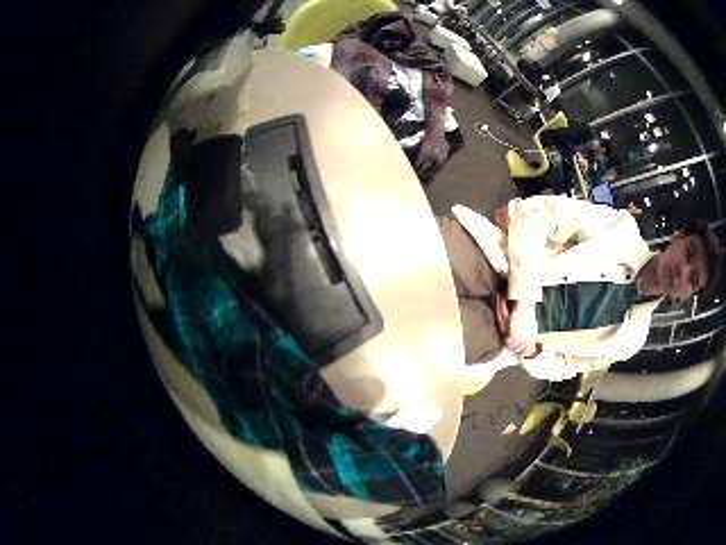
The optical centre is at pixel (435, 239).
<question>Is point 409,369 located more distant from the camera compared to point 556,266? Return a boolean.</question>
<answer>false</answer>
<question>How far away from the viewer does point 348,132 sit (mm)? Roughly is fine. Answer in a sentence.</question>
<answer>It's about 152 millimetres away.</answer>
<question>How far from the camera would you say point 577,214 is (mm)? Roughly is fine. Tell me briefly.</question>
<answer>Approximately 370 millimetres.</answer>
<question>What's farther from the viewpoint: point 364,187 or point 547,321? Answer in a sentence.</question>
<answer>Point 547,321 is the more distant one.</answer>
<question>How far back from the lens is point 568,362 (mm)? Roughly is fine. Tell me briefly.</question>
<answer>Somewhere near 384 millimetres.</answer>
